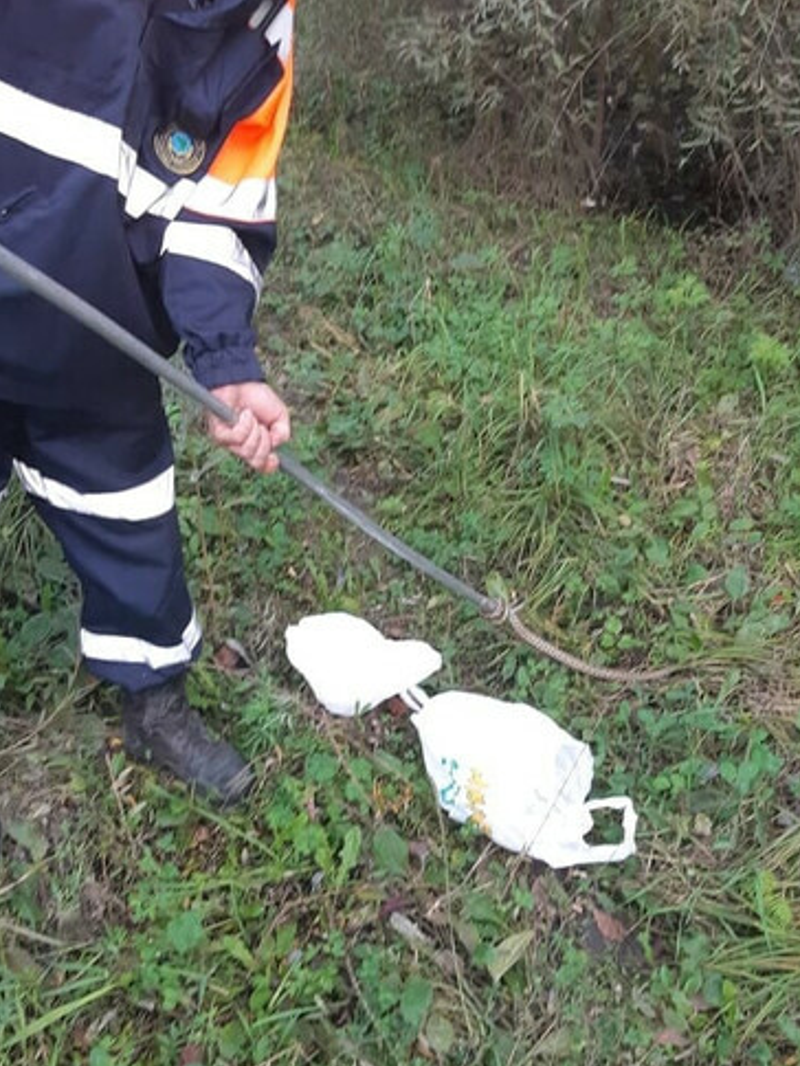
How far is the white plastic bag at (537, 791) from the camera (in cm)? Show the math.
Edge pixels: (410, 716), (636, 845)
True span ≈ 30.1 cm
Apparent span = √((636 − 410)² + (845 − 716)²) = 260 px
Focal length ≈ 1190 px
Depth = focal length × true span ÷ apparent span = 1190 × 30.1 ÷ 260 = 137.8 cm
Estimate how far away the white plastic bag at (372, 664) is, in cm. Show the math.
Edge pixels: (286, 656), (441, 656)
True span ≈ 17.6 cm
Apparent span = 441 − 286 = 155 px
Depth = focal length × true span ÷ apparent span = 1190 × 17.6 ÷ 155 = 135.1 cm
